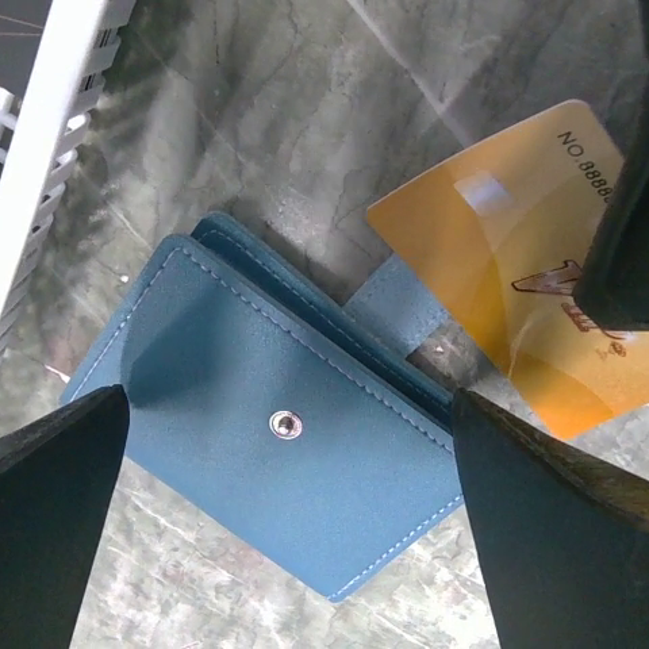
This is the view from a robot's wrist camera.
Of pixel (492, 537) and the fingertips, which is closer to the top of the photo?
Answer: the fingertips
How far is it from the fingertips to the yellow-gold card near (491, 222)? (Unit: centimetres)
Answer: 6.5
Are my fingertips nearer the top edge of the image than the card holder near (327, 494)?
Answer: yes
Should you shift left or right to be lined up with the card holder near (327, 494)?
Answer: right
